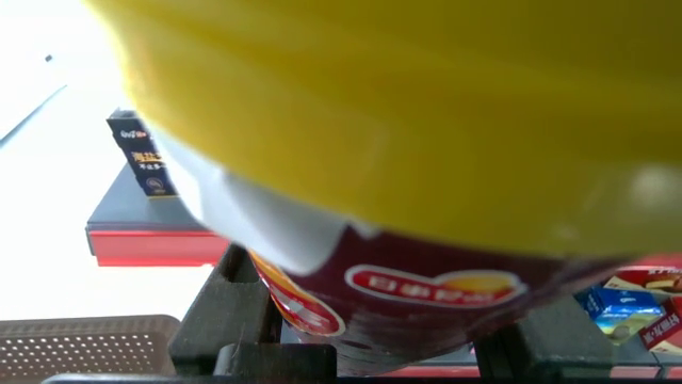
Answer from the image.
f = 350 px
The real-world distance between point (x=178, y=251) and point (x=162, y=342) is approximately 9.1 cm.
Along the camera's viewing axis, point (x=220, y=347) is 6.9 cm out.
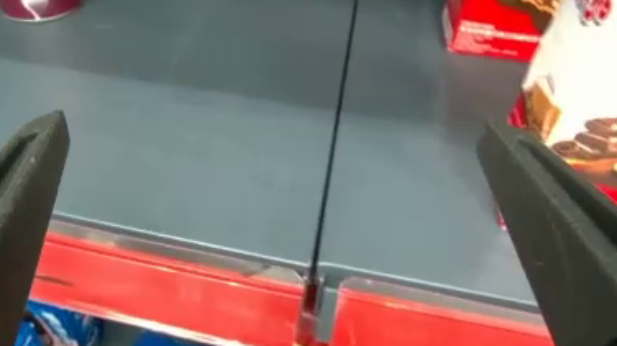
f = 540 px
The real-world distance between point (x=5, y=336) and point (x=473, y=335) is approximately 20.5 cm.
Along the camera's viewing axis, point (x=5, y=336) is 8.4 cm out.
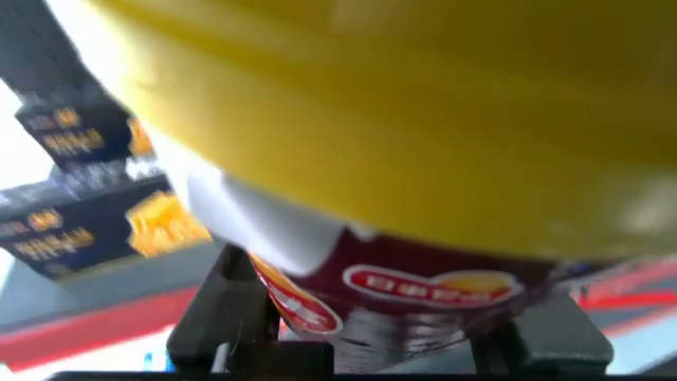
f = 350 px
The real-world distance between point (x=28, y=333) and point (x=52, y=331) is approximately 2.0 cm.
Along the camera's viewing axis, point (x=135, y=294) is 33.6 cm out.
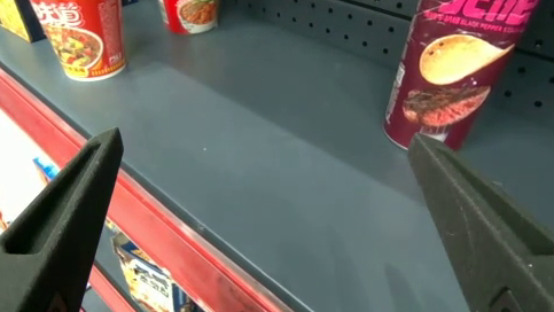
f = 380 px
The real-world distance between point (x=544, y=285) and the grey shelf located at (x=255, y=165) is approximately 23.2 cm.
Along the camera's viewing axis, the grey shelf located at (x=255, y=165) is 29.6 cm out.
